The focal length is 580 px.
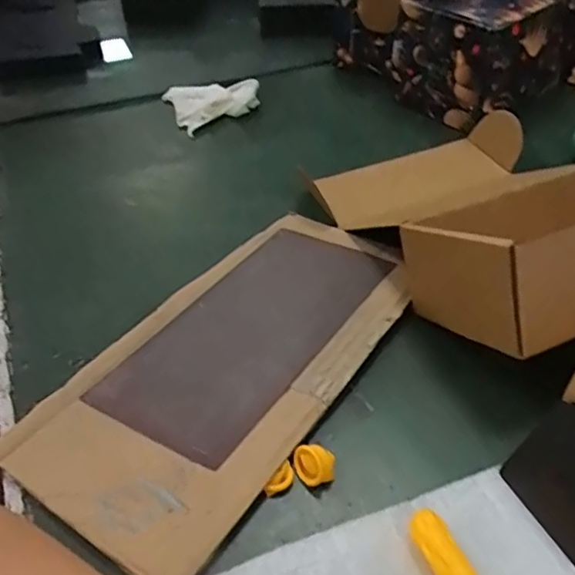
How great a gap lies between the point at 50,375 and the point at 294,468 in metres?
0.158

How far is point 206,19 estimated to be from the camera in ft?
2.721

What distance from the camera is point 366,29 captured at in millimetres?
600

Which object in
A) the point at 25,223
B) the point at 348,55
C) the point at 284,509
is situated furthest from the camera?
the point at 348,55

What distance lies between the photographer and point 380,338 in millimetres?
364

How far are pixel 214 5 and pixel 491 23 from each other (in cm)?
47.6

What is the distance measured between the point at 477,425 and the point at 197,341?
6.79 inches

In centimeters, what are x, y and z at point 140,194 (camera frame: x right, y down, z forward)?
(-12.7, -8.0, 49.9)

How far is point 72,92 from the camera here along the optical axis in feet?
2.185

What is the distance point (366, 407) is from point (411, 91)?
0.365m

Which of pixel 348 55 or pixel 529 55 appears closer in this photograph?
pixel 529 55

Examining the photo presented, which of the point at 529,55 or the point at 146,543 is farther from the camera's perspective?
the point at 529,55

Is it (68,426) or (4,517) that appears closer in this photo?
(4,517)

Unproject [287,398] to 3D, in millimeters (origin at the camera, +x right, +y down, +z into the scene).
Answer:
(0, 64, 331)

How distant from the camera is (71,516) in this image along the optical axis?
0.280m

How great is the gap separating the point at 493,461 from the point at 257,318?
162 millimetres

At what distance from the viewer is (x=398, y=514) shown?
28.1 cm

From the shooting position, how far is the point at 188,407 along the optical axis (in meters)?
0.327

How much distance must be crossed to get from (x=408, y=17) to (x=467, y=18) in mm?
59

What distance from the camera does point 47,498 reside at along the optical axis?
0.953 feet

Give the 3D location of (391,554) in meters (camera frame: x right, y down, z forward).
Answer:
(0.048, 0.123, 0.266)

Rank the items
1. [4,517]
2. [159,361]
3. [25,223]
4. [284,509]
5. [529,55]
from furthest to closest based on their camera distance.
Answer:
[529,55] → [25,223] → [159,361] → [284,509] → [4,517]

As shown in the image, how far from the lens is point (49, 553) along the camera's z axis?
0.805ft
